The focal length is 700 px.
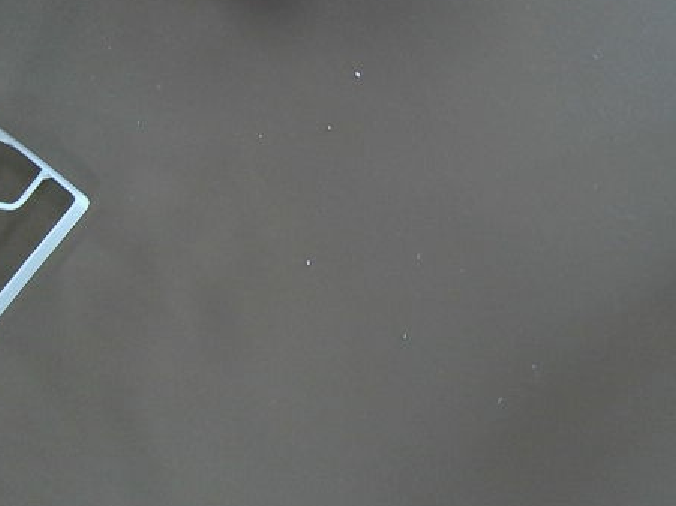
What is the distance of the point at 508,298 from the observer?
14.74 inches

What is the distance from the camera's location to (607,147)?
37.7cm

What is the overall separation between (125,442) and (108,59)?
0.218 metres

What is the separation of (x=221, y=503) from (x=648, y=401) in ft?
0.760

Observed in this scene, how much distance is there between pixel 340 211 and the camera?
390mm

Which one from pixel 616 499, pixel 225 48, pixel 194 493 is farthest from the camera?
pixel 225 48

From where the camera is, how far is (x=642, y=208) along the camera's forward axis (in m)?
0.372

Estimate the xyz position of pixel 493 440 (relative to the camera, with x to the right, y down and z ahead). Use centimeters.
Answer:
(8.2, 9.9, 36.8)

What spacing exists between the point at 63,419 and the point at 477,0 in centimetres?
32.9

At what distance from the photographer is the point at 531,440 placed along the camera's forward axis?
1.200 feet

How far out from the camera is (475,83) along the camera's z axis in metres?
0.389

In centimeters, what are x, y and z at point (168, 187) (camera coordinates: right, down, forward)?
(-9.5, -3.7, 40.2)

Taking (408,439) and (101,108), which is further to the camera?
(101,108)

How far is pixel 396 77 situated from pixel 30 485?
0.984 feet

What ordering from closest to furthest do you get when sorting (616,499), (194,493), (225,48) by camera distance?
1. (616,499)
2. (194,493)
3. (225,48)

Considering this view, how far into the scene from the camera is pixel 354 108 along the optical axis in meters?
0.395

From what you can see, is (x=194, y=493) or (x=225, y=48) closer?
(x=194, y=493)

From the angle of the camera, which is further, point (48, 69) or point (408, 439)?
point (48, 69)

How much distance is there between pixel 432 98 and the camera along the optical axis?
0.391 metres

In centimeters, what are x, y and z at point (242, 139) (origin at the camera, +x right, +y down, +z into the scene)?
(-5.4, -6.5, 40.0)

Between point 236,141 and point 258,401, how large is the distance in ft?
0.478

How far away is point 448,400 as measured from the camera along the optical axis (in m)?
0.372

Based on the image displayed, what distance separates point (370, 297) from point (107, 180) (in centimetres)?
16.5
